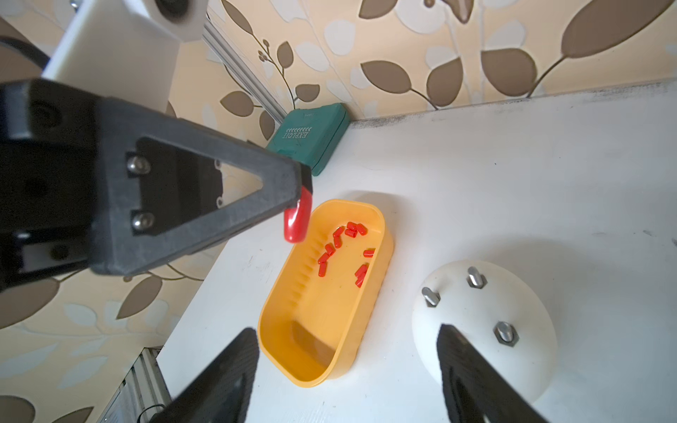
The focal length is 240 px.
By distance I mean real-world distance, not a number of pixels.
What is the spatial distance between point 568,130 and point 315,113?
1.722 feet

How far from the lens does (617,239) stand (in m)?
0.250

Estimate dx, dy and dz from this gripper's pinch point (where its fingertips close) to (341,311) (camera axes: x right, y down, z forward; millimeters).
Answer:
(-4, 106, 285)

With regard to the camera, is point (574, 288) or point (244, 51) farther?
point (244, 51)

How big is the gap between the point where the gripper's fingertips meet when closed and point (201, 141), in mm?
97

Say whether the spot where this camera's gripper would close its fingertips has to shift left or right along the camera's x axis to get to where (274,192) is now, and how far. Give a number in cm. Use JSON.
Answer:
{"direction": "left", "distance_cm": 3.0}

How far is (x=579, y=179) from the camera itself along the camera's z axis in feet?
0.970

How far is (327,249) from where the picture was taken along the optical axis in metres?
0.452

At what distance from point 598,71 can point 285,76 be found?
0.629 metres

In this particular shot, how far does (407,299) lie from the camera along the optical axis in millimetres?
337

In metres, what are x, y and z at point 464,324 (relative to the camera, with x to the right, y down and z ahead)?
(0.095, 0.087, 0.187)

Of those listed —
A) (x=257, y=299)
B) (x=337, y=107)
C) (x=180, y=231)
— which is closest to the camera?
(x=180, y=231)

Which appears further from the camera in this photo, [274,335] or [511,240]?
[274,335]

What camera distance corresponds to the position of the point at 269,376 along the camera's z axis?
39.6 centimetres

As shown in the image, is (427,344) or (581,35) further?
(581,35)

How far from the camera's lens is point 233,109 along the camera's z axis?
71.0 centimetres

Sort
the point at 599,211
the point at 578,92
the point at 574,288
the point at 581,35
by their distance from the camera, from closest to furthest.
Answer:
the point at 574,288
the point at 599,211
the point at 581,35
the point at 578,92

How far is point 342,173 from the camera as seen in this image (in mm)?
553

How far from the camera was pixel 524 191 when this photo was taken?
0.323 m

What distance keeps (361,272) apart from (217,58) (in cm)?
67.3

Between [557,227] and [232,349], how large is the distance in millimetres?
357

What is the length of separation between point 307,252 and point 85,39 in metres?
0.366

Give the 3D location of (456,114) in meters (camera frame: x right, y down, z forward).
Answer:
(0.216, -0.166, 0.457)

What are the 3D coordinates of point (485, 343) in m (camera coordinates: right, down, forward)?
(0.105, 0.095, 0.176)

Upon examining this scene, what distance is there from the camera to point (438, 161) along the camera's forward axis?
426mm

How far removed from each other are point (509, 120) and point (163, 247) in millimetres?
478

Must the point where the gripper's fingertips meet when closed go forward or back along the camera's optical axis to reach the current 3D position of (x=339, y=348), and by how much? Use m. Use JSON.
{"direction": "forward", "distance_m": 0.190}
